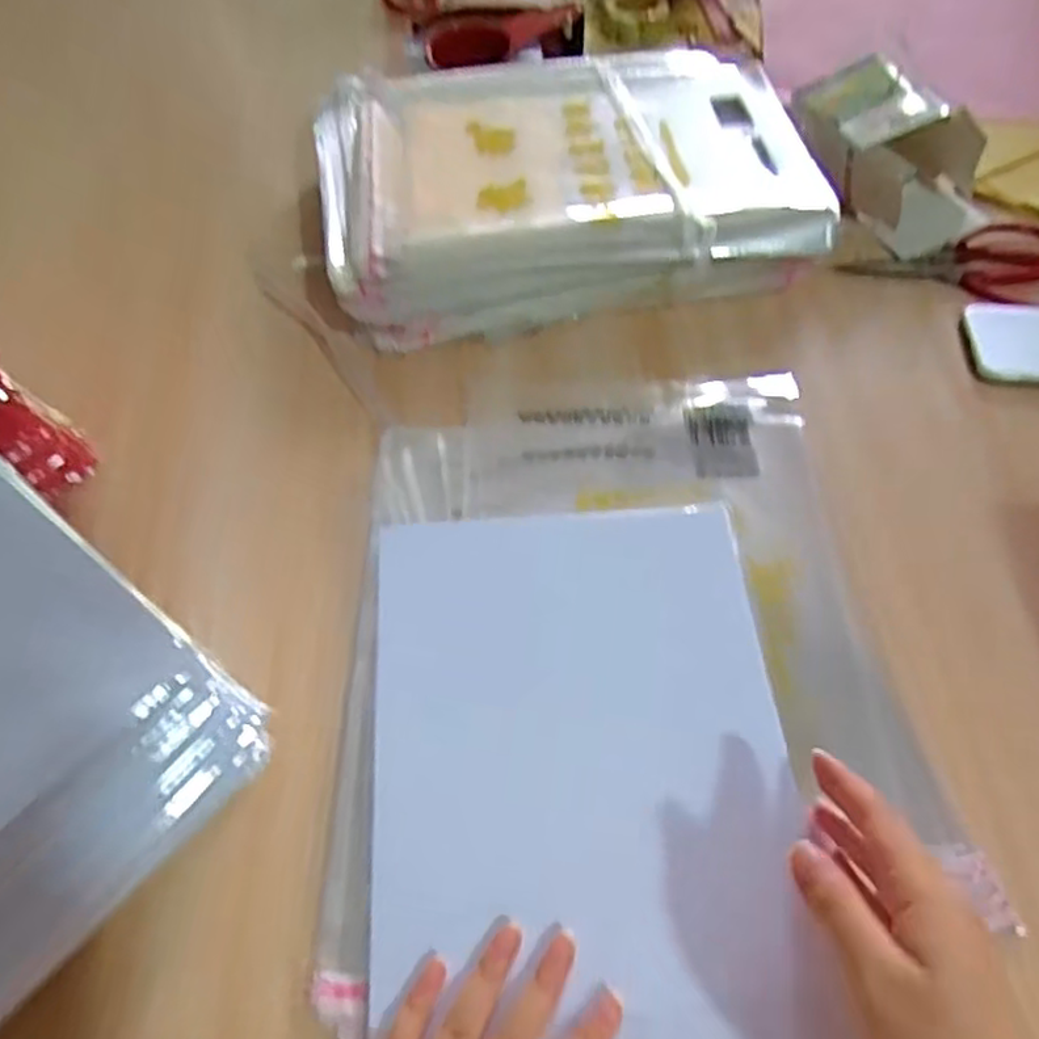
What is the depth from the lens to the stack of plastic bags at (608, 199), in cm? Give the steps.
Edges: (323, 239), (837, 195)
True size across the view ≈ 41.3 cm
Size in the image = √((837 − 323)² + (239 − 195)²) = 516 px
Focal length ≈ 840 px
Depth = focal length × true size / size in the image = 840 × 41.3 / 516 = 67.2 cm
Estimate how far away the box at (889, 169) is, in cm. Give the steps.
Edges: (852, 63), (954, 242)
True size across the view ≈ 16.7 cm
Size in the image = √((954 − 852)² + (242 − 63)²) = 206 px
Depth = focal length × true size / size in the image = 840 × 16.7 / 206 = 68.1 cm
